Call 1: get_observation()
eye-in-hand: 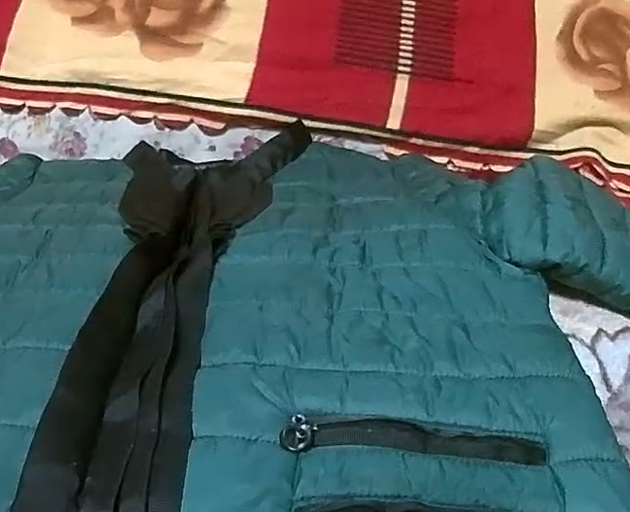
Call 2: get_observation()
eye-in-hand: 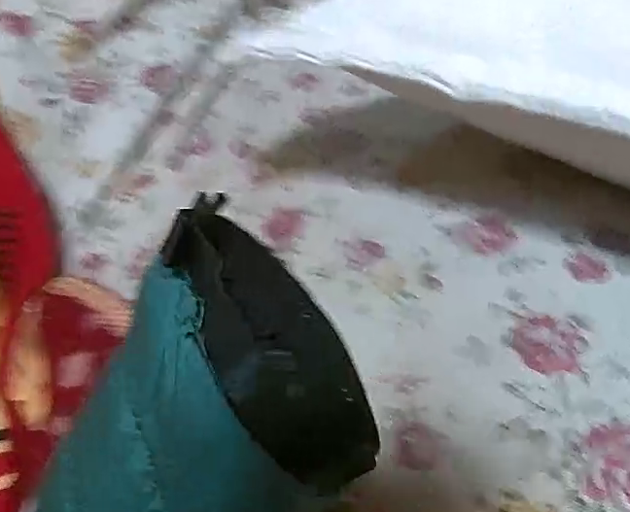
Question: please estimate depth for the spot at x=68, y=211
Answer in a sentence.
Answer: It's 38.2cm away.

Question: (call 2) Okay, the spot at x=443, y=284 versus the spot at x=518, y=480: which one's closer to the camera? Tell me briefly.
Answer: The spot at x=518, y=480, by the look of it.

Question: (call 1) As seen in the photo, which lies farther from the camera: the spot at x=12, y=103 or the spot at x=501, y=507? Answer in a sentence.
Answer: The spot at x=12, y=103 is the farther one.

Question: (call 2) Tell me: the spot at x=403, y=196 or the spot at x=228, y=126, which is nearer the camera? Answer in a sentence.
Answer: It looks like the spot at x=403, y=196 is nearer.

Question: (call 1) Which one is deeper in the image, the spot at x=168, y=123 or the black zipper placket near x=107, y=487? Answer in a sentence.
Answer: It's the spot at x=168, y=123.

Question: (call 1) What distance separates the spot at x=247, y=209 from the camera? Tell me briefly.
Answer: 43.2cm from the camera.

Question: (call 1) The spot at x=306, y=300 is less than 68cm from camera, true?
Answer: yes

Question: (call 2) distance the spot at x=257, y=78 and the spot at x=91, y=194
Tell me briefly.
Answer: Close to 16.3cm.

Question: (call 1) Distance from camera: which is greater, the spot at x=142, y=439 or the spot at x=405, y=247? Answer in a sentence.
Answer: The more distant is the spot at x=405, y=247.

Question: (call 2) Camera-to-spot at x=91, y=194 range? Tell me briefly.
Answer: 39.5cm from the camera.

